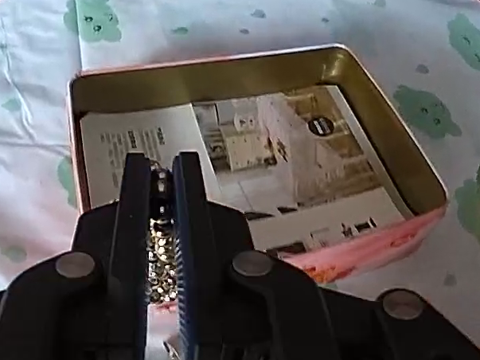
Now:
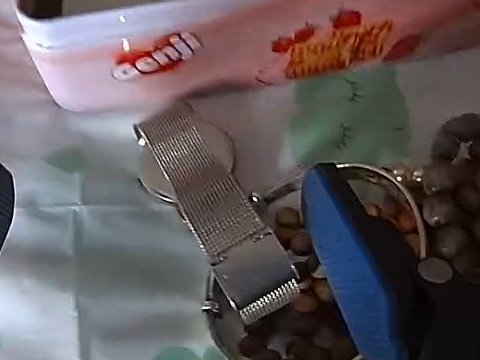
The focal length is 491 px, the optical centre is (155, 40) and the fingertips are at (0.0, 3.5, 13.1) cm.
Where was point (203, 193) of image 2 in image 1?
out of view
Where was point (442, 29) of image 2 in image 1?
[369, 261]
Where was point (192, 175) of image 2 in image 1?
out of view
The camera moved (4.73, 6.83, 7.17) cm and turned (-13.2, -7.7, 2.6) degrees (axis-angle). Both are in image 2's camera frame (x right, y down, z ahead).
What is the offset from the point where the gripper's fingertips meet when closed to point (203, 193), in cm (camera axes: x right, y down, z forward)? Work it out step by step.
Match in image 1: out of view, so can't triangulate
Estimated depth ≈ 13.2 cm
Right of the camera ≈ 1.3 cm
Down from the camera ≈ 4.3 cm
Offset = (right, down, depth) − fingertips = (1.3, 4.3, 13.2) − (0.0, 3.5, 13.1) = (1.3, 0.8, 0.1) cm
Between the fingers? yes
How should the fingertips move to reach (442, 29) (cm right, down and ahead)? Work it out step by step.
Match in image 1: (369, 261)
Lens distortion: too large to triangulate
Estimated depth ≈ 16.2 cm
Right of the camera ≈ 10.8 cm
Down from the camera ≈ -0.4 cm
Offset = (right, down, depth) − fingertips = (10.8, -0.4, 16.2) − (0.0, 3.5, 13.1) = (10.8, -3.9, 3.1) cm
Between the fingers? no
